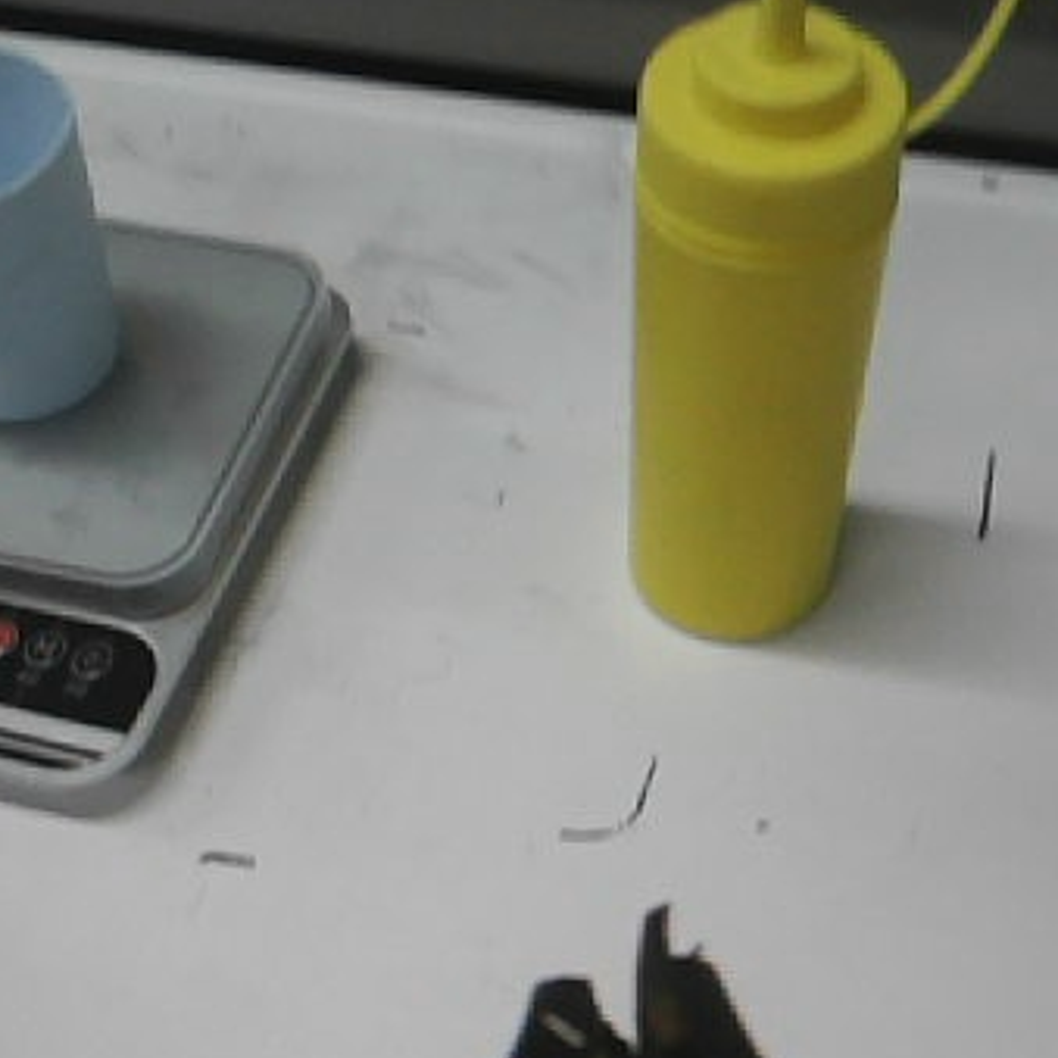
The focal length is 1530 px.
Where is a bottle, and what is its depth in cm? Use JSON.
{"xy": [775, 110], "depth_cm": 33.1}
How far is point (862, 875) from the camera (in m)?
0.420
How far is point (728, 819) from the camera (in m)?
0.431
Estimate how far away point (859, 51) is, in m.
0.341
